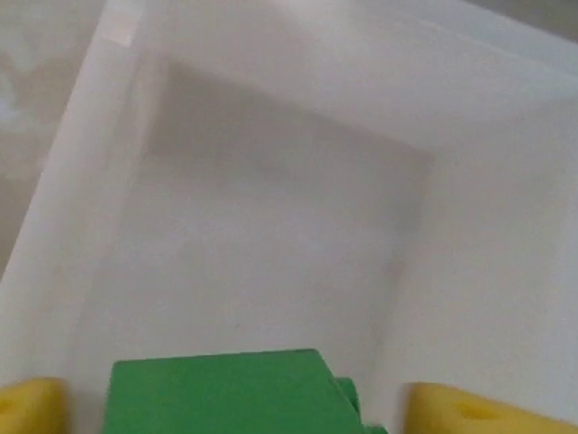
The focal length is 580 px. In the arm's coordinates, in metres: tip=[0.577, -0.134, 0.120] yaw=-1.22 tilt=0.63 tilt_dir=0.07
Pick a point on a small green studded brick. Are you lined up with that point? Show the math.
Small green studded brick: pixel (226, 417)
Spot straight below the gripper: (234, 410)
Offset right in the picture: about -0.003 m
Offset up in the picture: about 0.001 m
Picture right, in the arm's axes = (cos(yaw), sin(yaw)) = (cos(-1.22), sin(-1.22)) = (0.344, -0.939)
Picture up, in the arm's axes = (-sin(yaw), cos(yaw)) = (0.939, 0.344)
Move = offset right * picture right + offset up * picture up = -0.003 * (0.344, -0.939) + 0.001 * (0.939, 0.344) = (0.000, 0.003) m
Target = tip + move = (0.577, -0.134) + (0.000, 0.003) = (0.577, -0.131) m
Length of the move = sqrt(0.000^2 + 0.003^2) = 0.003 m
Lined up (within 0.02 m)? 0.003 < 0.02, so yes
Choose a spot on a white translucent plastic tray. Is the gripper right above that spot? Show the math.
White translucent plastic tray: pixel (254, 21)
Spot straight below the gripper: (234, 410)
Offset right in the picture: about 0.014 m
Offset up in the picture: about 0.088 m
Picture right, in the arm's axes = (cos(yaw), sin(yaw)) = (cos(-1.22), sin(-1.22)) = (0.344, -0.939)
Picture up, in the arm's axes = (-sin(yaw), cos(yaw)) = (0.939, 0.344)
Move = offset right * picture right + offset up * picture up = 0.014 * (0.344, -0.939) + 0.088 * (0.939, 0.344) = (0.087, 0.017) m
Target = tip + move = (0.577, -0.134) + (0.087, 0.017) = (0.664, -0.117) m
Length of the move = sqrt(0.087^2 + 0.017^2) = 0.089 m
Lined up (within 0.02 m)? 0.089 >= 0.02, so no
